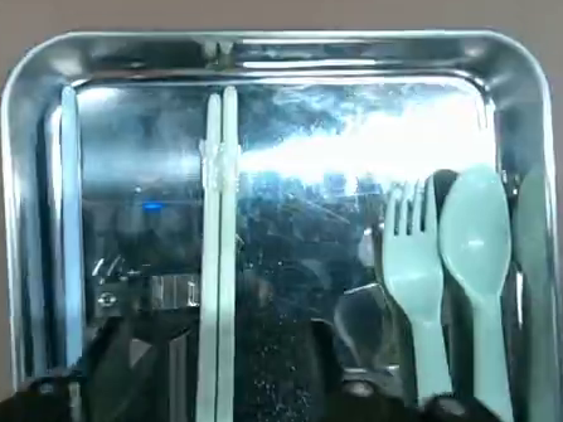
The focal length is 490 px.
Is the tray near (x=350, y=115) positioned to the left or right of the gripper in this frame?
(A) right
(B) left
A
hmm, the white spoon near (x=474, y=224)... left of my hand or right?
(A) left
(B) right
B
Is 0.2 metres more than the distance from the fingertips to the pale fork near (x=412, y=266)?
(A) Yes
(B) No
A
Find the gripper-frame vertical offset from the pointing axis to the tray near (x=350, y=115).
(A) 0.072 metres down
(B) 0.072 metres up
B
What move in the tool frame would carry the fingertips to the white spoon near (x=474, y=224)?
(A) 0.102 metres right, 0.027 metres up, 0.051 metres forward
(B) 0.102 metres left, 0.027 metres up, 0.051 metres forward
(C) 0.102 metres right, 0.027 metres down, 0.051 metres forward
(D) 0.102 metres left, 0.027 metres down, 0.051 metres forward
A
